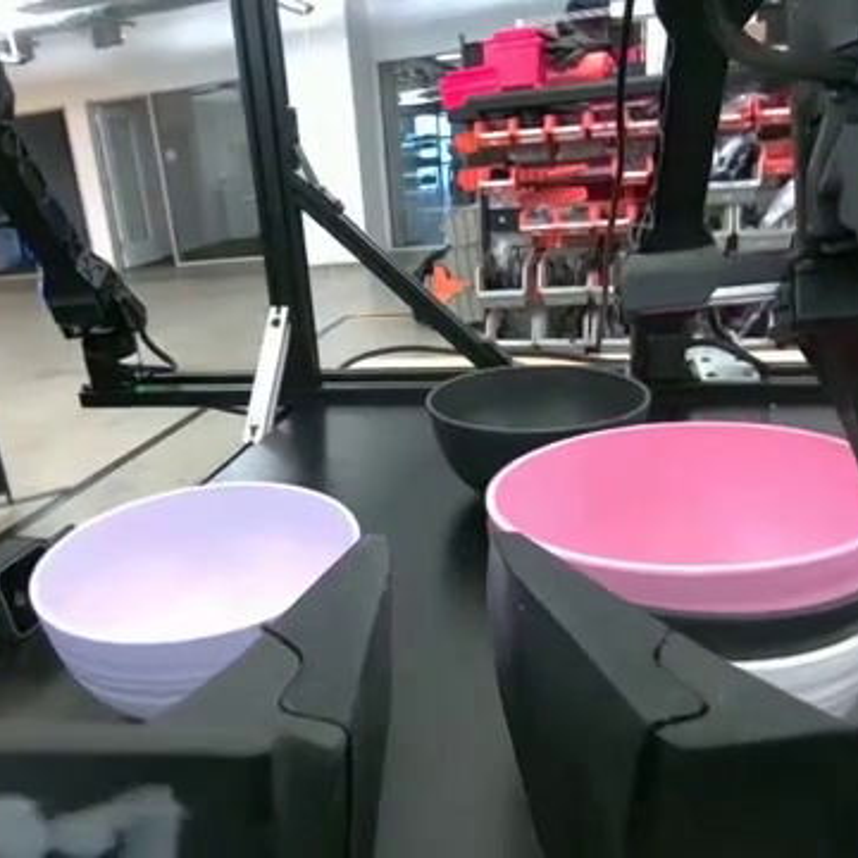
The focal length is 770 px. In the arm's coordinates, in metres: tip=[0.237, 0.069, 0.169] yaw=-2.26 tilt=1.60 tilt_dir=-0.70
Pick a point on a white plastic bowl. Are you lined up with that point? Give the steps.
White plastic bowl: pixel (825, 661)
Where the gripper would land if lowered vertically: below the picture
Offset right in the picture: about 0.132 m
Offset up in the picture: about 0.118 m
Picture right, in the arm's axes = (cos(yaw), sin(yaw)) = (cos(-2.26), sin(-2.26)) = (-0.636, -0.772)
Picture up, in the arm's axes = (-sin(yaw), cos(yaw)) = (0.772, -0.636)
Move = offset right * picture right + offset up * picture up = 0.132 * (-0.636, -0.772) + 0.118 * (0.772, -0.636) = (0.007, -0.177) m
Goal = tip + move = (0.237, 0.069) + (0.007, -0.177) = (0.244, -0.108) m
Distance to move = sqrt(0.007^2 + (-0.177)^2) = 0.177 m
Lined up (within 0.02 m)? 0.177 >= 0.02, so no
